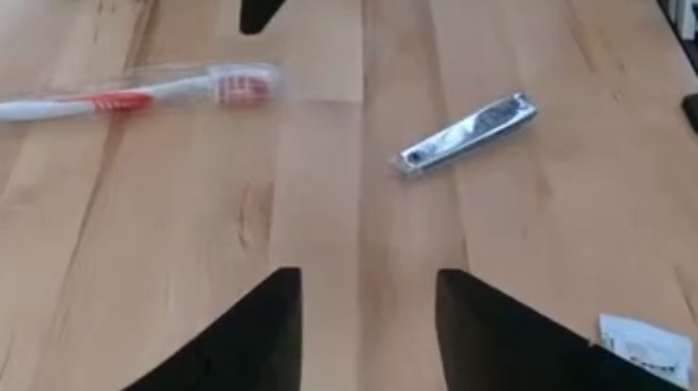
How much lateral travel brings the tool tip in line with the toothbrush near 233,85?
Left: 5.8 centimetres
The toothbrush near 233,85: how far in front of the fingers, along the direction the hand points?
Approximately 25.1 centimetres
